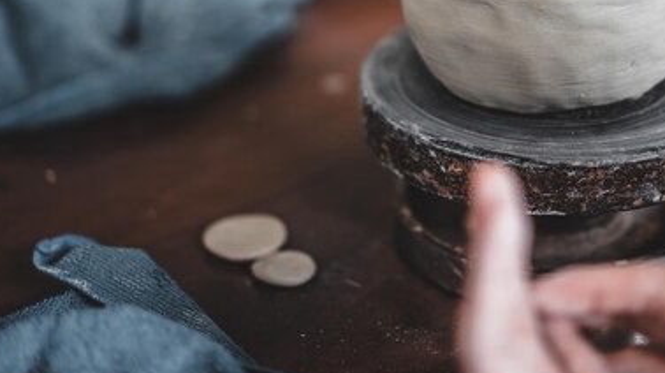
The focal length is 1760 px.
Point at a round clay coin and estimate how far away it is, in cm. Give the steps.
Pixel: (245, 236)
Edges: (203, 241), (285, 233)
Apparent size = sqrt((285 - 203)^2 + (241 - 233)^2) = 82 px
Physical size: about 3.4 cm
Distance from the camera = focal length * physical size / apparent size = 1760 * 3.4 / 82 = 73.0 cm
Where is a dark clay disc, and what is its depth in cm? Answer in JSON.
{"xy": [570, 141], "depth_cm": 66.4}
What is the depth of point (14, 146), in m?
0.801
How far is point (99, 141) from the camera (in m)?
0.807
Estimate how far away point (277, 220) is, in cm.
74.1
